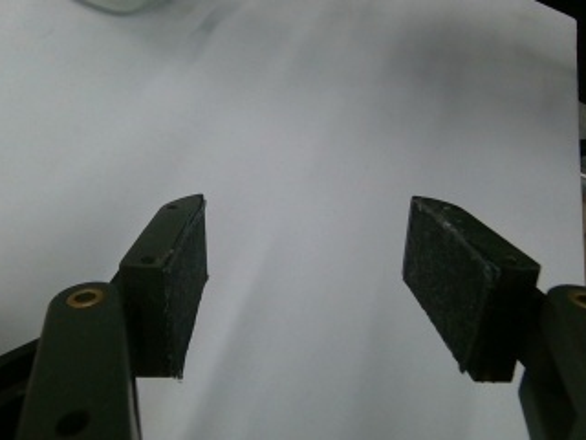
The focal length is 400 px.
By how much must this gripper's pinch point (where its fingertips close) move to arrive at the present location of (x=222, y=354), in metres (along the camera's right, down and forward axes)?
(-0.033, 0.055, 0.055)

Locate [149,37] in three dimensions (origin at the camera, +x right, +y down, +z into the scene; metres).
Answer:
(-0.092, -0.117, 0.248)

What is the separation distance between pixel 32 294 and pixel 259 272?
9.8cm

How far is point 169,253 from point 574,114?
0.35m

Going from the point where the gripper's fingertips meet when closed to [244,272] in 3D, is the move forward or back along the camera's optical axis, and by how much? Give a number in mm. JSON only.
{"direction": "forward", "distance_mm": 75}

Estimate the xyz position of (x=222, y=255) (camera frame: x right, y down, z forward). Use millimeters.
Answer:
(-34, 17, 188)

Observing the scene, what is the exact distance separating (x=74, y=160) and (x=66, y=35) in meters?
0.10

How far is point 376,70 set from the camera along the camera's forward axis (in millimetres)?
284

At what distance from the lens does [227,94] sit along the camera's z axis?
240 millimetres

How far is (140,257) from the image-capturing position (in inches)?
2.86

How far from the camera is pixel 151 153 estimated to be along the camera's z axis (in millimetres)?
206

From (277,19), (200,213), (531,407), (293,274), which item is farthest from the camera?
(277,19)

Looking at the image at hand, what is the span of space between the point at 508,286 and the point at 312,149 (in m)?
0.17

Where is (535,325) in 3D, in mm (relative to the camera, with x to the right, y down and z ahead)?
(43, 19, 74)

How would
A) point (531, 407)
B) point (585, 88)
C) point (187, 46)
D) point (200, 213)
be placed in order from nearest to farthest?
point (531, 407) → point (200, 213) → point (187, 46) → point (585, 88)

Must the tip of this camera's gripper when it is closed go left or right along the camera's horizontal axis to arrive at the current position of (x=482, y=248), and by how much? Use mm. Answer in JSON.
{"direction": "right", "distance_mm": 34}

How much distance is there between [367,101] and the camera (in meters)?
0.27

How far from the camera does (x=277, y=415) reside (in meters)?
0.16

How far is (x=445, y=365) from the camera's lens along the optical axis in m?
0.19

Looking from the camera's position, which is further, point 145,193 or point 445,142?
point 445,142

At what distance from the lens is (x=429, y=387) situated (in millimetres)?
183

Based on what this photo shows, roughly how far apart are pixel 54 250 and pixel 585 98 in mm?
1510

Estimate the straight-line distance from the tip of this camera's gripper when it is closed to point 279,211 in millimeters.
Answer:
97

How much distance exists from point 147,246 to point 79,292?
15 mm

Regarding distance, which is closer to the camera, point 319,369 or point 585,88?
point 319,369

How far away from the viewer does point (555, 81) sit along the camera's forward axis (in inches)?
13.10

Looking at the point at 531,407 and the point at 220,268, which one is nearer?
the point at 531,407
